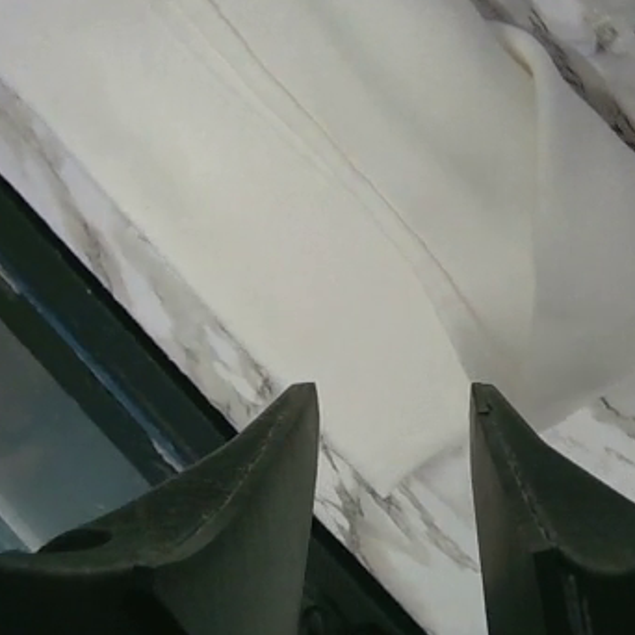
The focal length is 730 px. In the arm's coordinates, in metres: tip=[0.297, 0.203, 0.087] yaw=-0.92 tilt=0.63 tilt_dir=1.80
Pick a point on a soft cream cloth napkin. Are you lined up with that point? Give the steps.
Soft cream cloth napkin: pixel (366, 166)
Where the gripper would land if it went straight down: (535, 258)
Offset right in the image ~ -0.060 m
Offset up in the image ~ 0.009 m
Image right, in the arm's axes = (cos(yaw), sin(yaw)) = (cos(-0.92), sin(-0.92)) = (0.606, -0.796)
Image up, in the arm's axes = (-sin(yaw), cos(yaw)) = (0.796, 0.606)
Move = offset right * image right + offset up * image up = -0.060 * (0.606, -0.796) + 0.009 * (0.796, 0.606) = (-0.029, 0.053) m
Target = tip + move = (0.297, 0.203) + (-0.029, 0.053) = (0.268, 0.256) m
Length of the move = sqrt((-0.029)**2 + 0.053**2) = 0.060 m
Lined up (within 0.02 m)? 0.060 >= 0.02, so no
